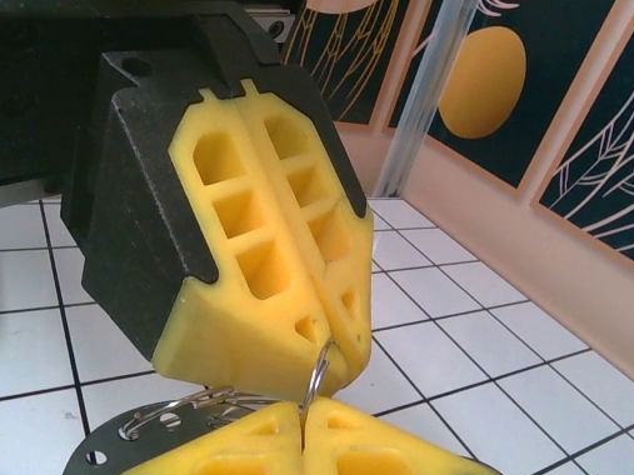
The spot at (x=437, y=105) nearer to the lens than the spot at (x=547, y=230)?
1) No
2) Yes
1

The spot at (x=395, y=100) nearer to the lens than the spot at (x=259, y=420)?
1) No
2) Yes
1

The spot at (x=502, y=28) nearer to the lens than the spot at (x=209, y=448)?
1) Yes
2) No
2

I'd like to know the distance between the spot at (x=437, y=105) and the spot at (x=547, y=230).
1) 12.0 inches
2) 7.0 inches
1

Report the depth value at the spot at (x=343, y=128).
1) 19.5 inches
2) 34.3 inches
2

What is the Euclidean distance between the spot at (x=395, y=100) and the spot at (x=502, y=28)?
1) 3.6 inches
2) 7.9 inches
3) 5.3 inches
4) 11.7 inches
2

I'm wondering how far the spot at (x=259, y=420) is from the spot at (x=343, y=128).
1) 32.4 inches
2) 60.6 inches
1

